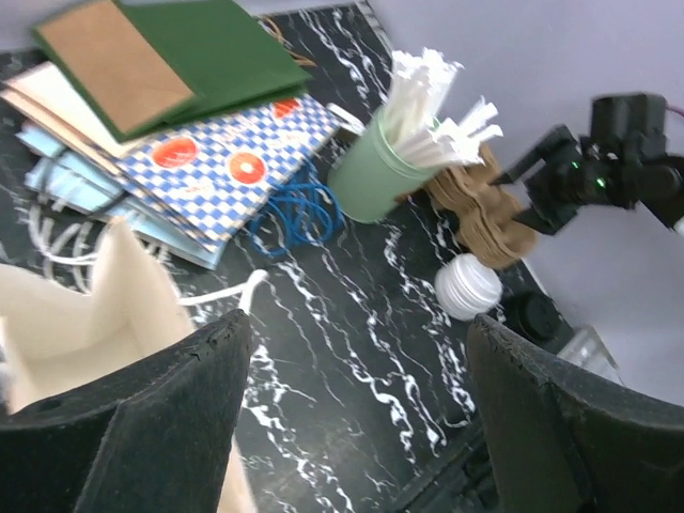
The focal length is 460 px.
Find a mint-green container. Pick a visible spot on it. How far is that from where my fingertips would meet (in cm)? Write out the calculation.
Where the fingertips would meet: at (357, 316), depth ≈ 14.9 cm
Mint-green container: at (371, 179), depth ≈ 60.4 cm
Ahead = object depth − fingertip depth = 60.4 − 14.9 = 45.5 cm
Right of the fingertips ≈ 1.1 cm
Down from the fingertips ≈ -12.5 cm
Total distance = √(ahead² + right² + down²) = √(45.5² + 1.1² + (-12.5)²) = 47.2 cm
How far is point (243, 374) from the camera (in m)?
0.139
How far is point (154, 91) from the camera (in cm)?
50.6
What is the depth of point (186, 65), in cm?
56.5
